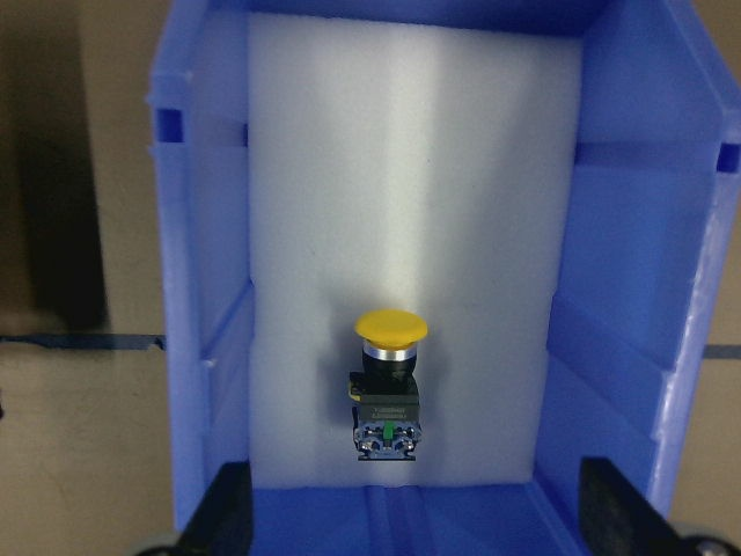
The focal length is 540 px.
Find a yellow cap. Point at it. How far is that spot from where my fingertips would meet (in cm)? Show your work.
Where the fingertips would meet: pixel (412, 472), depth ~ 16.0 cm
Yellow cap: pixel (389, 329), depth ~ 31.6 cm
Forward = object depth - fingertip depth = 31.6 - 16.0 = 15.6 cm
Right of the fingertips ~ -0.2 cm
Down from the fingertips ~ -2.7 cm
Total distance = sqrt(forward**2 + right**2 + down**2) = sqrt(15.6**2 + (-0.2)**2 + (-2.7)**2) = 15.8 cm
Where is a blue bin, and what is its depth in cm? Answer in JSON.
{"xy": [654, 185], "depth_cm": 25.8}
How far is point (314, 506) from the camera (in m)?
0.34
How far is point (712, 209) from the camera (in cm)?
22.4
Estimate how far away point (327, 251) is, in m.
0.32
